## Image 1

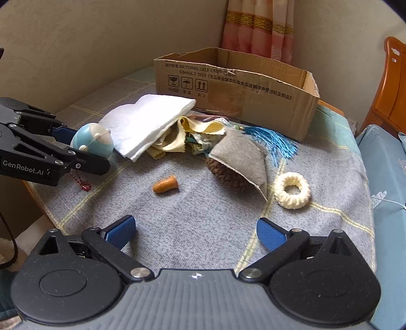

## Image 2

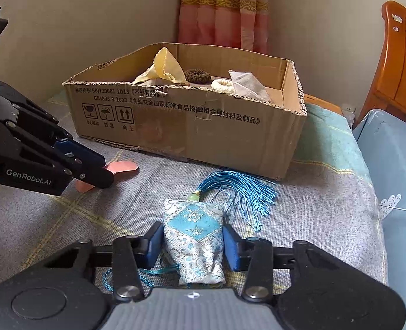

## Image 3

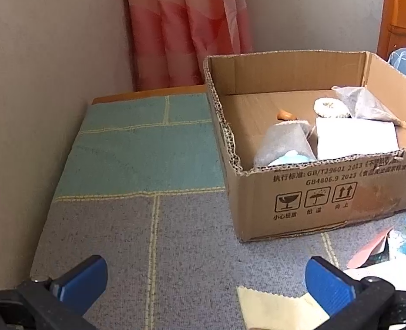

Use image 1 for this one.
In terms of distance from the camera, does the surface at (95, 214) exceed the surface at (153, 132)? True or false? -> false
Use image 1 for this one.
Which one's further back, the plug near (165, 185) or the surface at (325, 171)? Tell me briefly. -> Probably the surface at (325, 171).
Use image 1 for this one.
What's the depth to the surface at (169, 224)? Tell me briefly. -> 15.6 cm, roughly.
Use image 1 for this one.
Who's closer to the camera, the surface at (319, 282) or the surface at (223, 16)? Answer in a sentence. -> The surface at (319, 282) is closest.
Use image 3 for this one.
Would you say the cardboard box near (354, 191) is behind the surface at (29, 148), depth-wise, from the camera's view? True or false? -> false
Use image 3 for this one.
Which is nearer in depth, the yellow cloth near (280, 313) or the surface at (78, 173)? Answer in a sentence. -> The nearer one is the yellow cloth near (280, 313).
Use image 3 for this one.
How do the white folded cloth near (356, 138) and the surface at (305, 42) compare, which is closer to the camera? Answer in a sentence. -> That would be the white folded cloth near (356, 138).
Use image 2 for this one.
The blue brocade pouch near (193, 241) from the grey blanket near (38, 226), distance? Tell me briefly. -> 15.0 cm or so.
